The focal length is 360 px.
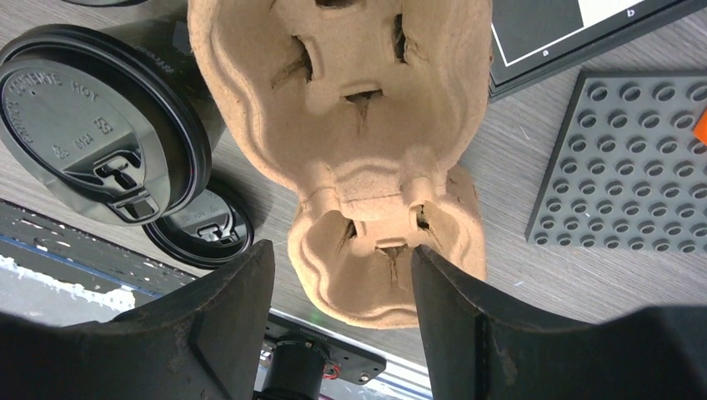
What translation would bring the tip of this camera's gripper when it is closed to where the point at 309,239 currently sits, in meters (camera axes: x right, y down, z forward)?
(-0.019, 0.001, 0.049)

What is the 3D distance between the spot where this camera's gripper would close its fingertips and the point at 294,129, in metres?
0.066

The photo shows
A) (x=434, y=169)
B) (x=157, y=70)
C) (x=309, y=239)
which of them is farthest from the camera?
(x=309, y=239)

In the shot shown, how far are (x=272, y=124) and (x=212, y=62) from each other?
0.117 ft

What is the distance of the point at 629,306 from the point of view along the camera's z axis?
0.317 meters

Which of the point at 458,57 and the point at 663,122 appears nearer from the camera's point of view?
the point at 458,57

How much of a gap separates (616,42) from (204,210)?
28.6 centimetres

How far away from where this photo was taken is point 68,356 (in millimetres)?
44

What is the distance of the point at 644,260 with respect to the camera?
280mm

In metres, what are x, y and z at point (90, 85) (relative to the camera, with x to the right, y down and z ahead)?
(-0.095, -0.044, 0.131)

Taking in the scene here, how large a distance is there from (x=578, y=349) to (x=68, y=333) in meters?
0.063

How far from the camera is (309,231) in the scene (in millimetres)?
194

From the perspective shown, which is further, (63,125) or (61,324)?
(61,324)

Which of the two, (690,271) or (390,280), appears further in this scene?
(690,271)

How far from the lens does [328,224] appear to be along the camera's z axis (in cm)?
21.1

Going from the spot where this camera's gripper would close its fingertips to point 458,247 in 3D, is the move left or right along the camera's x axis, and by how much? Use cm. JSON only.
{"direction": "right", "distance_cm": 6.2}

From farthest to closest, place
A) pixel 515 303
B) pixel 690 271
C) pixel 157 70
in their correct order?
pixel 690 271, pixel 157 70, pixel 515 303

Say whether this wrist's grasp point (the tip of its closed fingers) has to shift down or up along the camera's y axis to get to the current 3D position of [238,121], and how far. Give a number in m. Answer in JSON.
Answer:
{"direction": "up", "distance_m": 0.053}

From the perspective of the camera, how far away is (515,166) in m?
0.242

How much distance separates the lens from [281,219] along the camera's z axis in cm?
30.8

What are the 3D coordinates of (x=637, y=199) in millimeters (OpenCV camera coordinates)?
(190, -3, 235)

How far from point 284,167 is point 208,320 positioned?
0.327ft

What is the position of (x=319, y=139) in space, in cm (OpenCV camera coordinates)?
(-1.5, -3.2, 18.0)

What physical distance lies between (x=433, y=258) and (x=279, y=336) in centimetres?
33.9

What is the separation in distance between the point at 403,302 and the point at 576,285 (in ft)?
0.598

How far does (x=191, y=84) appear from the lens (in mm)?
154

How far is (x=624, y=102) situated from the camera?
19.7 centimetres
